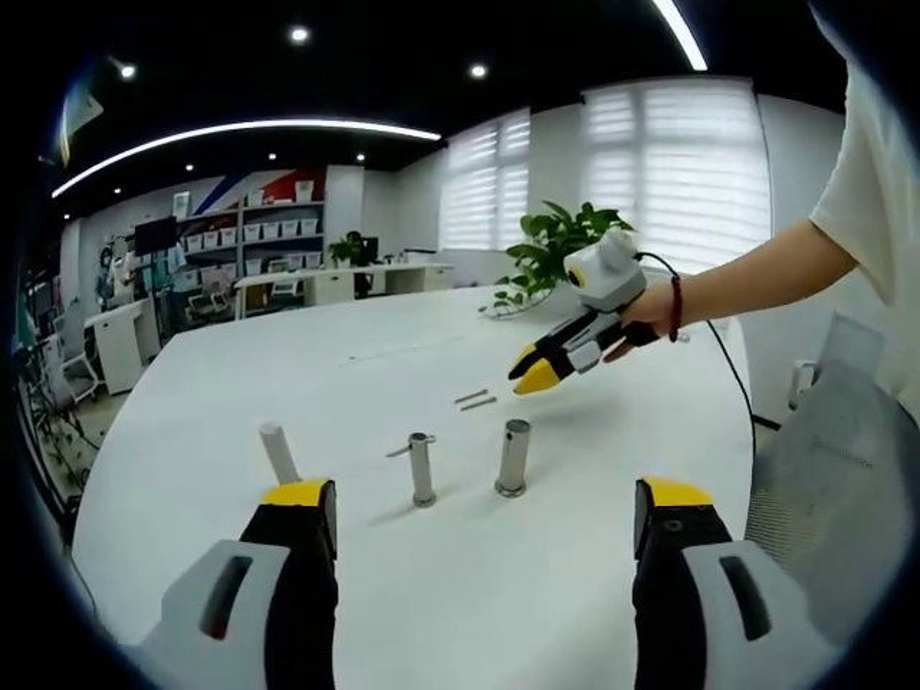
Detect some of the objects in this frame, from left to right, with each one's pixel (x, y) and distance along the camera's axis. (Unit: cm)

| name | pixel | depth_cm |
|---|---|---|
| white storage bin | [253, 268] | 377.3 |
| white cylinder | [273, 439] | 18.2 |
| white storage bin | [312, 260] | 443.4 |
| white desk | [322, 286] | 262.6 |
| green potted plant | [342, 252] | 304.7 |
| white window blind | [485, 187] | 345.4 |
| green potted plant | [552, 236] | 87.0 |

